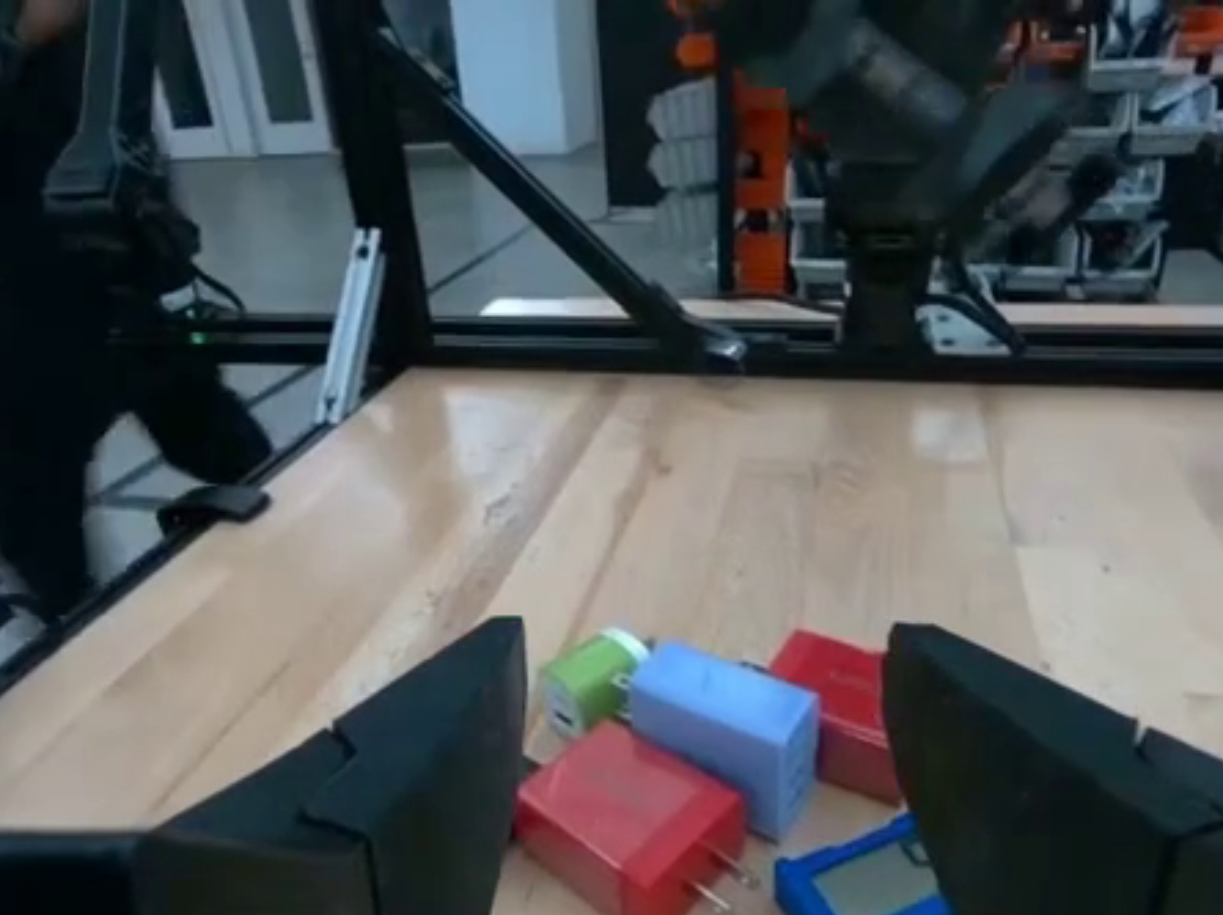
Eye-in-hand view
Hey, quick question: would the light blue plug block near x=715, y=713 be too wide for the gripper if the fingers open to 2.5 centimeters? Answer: Yep
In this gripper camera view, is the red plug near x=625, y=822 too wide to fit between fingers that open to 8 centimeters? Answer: Nope
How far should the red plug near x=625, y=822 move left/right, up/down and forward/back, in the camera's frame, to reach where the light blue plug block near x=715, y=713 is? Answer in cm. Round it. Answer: Right 3 centimeters, up 3 centimeters, forward 1 centimeter
